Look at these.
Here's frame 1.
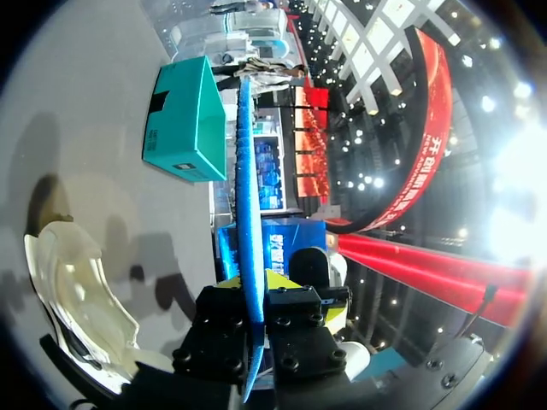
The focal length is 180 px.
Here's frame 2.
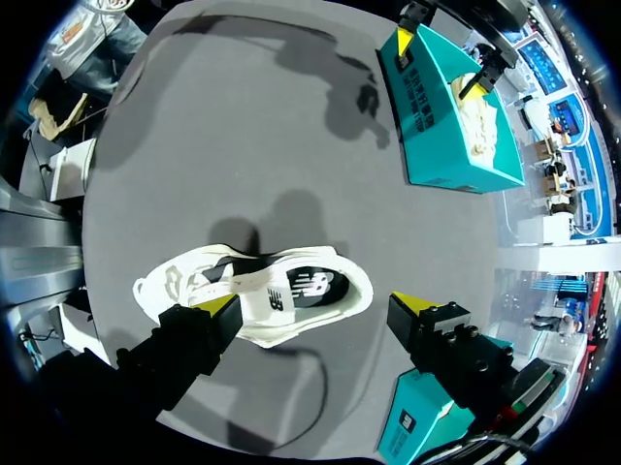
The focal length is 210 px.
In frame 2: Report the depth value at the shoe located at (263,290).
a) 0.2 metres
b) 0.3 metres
a) 0.2 metres
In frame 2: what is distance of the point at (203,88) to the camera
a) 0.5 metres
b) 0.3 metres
b) 0.3 metres
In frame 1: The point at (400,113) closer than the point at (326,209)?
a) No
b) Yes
b) Yes
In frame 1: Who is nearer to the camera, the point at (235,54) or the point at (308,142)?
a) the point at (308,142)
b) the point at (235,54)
b) the point at (235,54)
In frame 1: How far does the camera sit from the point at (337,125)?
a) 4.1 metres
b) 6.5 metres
b) 6.5 metres
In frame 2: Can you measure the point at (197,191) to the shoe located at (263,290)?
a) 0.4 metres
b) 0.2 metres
b) 0.2 metres
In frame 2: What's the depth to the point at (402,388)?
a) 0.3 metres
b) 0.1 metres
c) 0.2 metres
a) 0.3 metres
